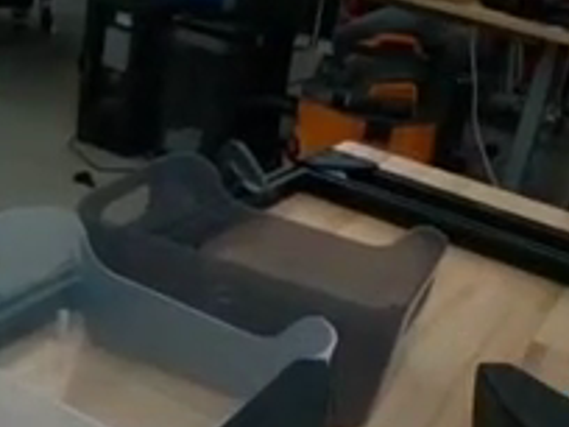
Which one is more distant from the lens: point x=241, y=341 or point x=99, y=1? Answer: point x=99, y=1
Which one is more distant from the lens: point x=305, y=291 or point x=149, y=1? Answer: point x=149, y=1
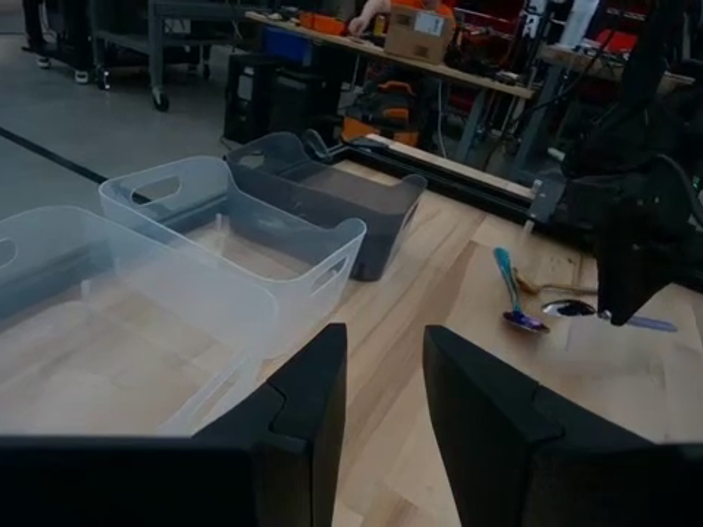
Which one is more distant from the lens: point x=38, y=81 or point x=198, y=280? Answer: point x=38, y=81
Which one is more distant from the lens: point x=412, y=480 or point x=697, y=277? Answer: point x=697, y=277
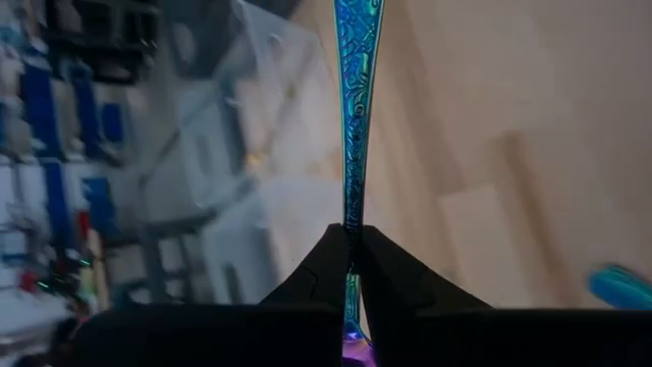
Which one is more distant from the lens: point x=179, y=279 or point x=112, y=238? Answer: point x=112, y=238
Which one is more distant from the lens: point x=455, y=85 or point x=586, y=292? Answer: point x=455, y=85
